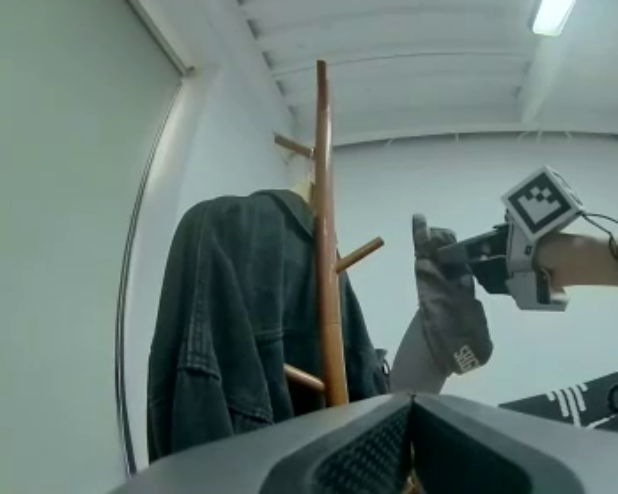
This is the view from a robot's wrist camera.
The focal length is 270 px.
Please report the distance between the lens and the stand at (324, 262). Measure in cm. 40.4
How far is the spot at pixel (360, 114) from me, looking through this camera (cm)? 217.2
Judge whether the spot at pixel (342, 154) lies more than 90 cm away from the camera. yes
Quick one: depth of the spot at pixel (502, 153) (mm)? 1797
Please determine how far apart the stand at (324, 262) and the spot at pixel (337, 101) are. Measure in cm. 207.6
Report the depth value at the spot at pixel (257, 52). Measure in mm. 1676
